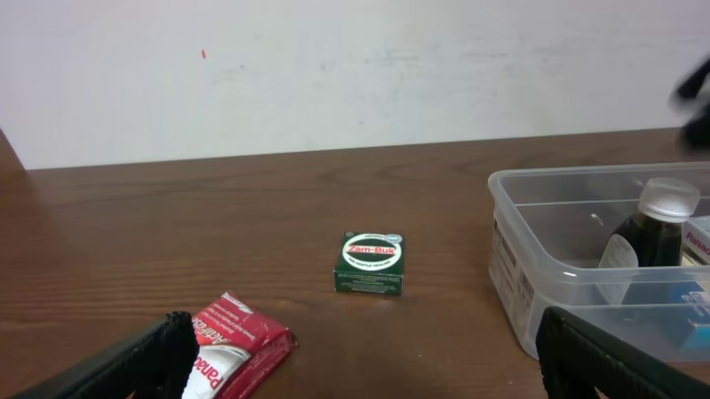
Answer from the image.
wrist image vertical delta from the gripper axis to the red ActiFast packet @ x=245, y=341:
125 mm down
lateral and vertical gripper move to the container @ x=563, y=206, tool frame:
185 mm to the right; 75 mm down
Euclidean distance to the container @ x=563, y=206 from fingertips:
295 mm
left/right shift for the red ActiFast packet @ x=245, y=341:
77 mm to the left
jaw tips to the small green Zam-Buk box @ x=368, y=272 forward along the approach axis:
189 mm
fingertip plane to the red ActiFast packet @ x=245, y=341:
109 mm
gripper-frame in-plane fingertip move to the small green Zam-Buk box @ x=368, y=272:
10 mm to the right; 126 mm down
